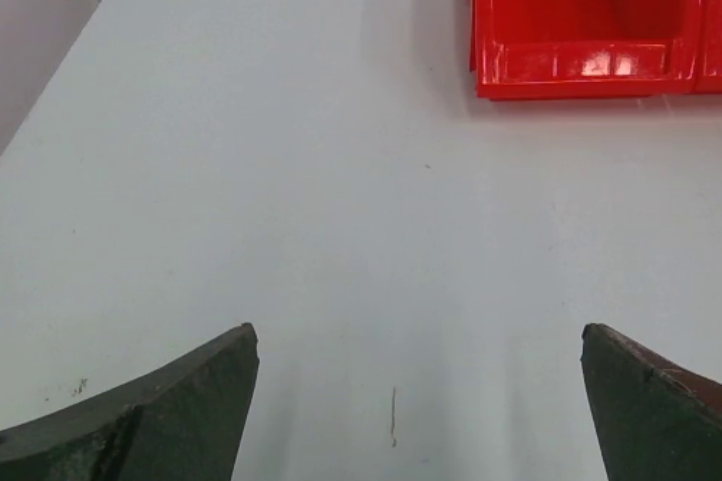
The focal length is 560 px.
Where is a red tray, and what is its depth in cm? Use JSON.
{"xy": [587, 12], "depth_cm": 40.3}
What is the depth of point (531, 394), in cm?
24.2
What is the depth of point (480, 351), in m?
0.254
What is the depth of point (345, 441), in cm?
23.1
